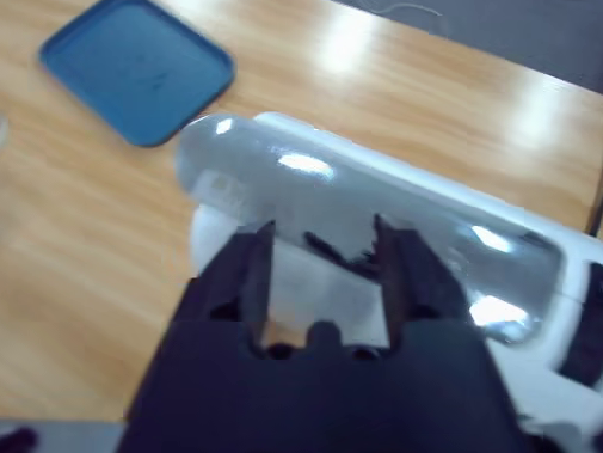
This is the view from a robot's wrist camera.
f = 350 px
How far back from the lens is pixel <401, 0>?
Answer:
The estimated depth of pixel <401, 0> from the camera is 1.530 m.
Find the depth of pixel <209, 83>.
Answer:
The camera is separated from pixel <209, 83> by 0.458 m.
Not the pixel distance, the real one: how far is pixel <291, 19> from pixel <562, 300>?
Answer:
The real-world distance between pixel <291, 19> and pixel <562, 300> is approximately 0.483 m.
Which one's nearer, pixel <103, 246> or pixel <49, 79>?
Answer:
In the depth comparison of pixel <103, 246> and pixel <49, 79>, the closer one is pixel <103, 246>.
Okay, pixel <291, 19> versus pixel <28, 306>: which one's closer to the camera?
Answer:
Between pixel <28, 306> and pixel <291, 19>, the nearer to the camera turns out to be pixel <28, 306>.
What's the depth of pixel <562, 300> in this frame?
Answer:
Relative to the camera, pixel <562, 300> sits at a depth of 0.128 m.
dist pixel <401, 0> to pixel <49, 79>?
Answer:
Measured point to point, pixel <401, 0> and pixel <49, 79> are 1.508 m apart.
